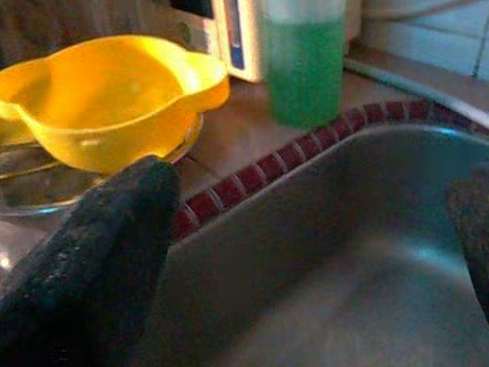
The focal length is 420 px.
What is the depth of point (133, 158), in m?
0.24
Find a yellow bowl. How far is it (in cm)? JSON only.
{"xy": [110, 101], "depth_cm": 29.5}
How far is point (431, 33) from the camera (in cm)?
41.7
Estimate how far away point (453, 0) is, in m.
0.39
